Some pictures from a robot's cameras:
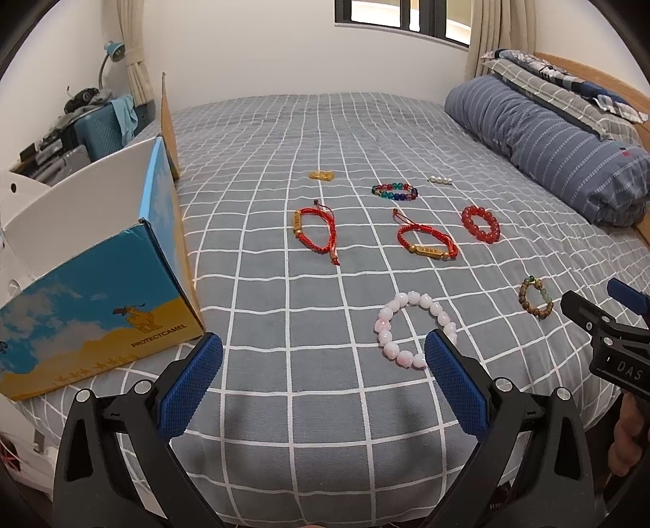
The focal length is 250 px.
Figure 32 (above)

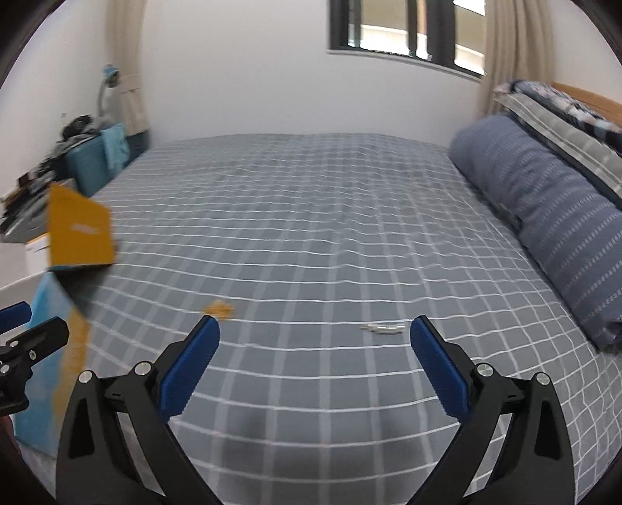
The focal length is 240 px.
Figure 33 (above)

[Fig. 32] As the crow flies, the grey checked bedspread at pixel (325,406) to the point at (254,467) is 66 mm.
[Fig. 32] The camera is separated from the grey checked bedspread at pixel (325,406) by 146 mm.
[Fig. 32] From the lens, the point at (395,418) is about 135 mm away.
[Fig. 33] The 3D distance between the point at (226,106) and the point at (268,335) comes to 1063 mm.
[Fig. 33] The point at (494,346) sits 231 mm from the camera.
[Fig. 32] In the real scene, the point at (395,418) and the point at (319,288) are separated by 128 mm, point to point.
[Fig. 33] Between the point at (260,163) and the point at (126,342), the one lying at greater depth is the point at (260,163).
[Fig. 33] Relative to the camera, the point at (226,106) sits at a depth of 900 mm.
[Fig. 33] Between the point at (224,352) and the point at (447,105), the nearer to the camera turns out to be the point at (224,352).
